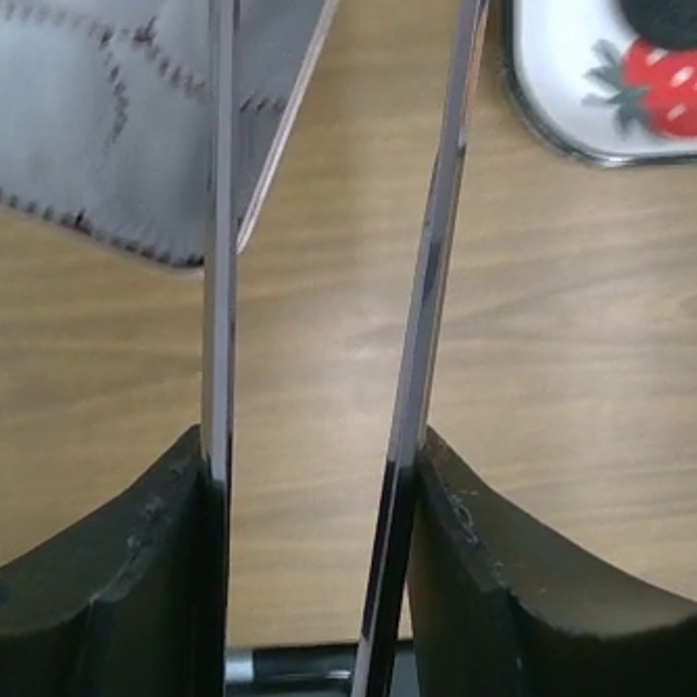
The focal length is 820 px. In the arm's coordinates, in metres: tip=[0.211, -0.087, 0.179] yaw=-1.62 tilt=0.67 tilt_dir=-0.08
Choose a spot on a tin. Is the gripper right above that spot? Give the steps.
Tin: pixel (286, 61)
Going straight down, the gripper lands at: (304, 296)
Error right in the image: about -0.005 m
Error up in the image: about 0.083 m
Image right, in the arm's axes = (cos(yaw), sin(yaw)) = (cos(-1.62), sin(-1.62)) = (-0.049, -0.999)
Image up, in the arm's axes = (-sin(yaw), cos(yaw)) = (0.999, -0.049)
Move = error right * image right + error up * image up = -0.005 * (-0.049, -0.999) + 0.083 * (0.999, -0.049) = (0.083, 0.001) m
Target = tip + move = (0.211, -0.087) + (0.083, 0.001) = (0.294, -0.086) m
Length of the move = sqrt(0.083^2 + 0.001^2) = 0.083 m
Lined up (within 0.02 m)? 0.083 >= 0.02, so no
